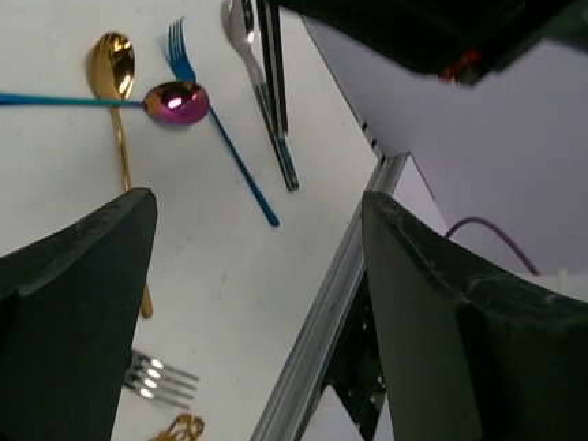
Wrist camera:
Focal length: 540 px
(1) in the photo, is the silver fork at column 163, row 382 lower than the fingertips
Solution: yes
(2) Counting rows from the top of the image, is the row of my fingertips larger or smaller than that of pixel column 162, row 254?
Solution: smaller
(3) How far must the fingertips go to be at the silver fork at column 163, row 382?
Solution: 28.7 cm
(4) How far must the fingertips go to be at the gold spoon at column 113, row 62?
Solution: 27.6 cm
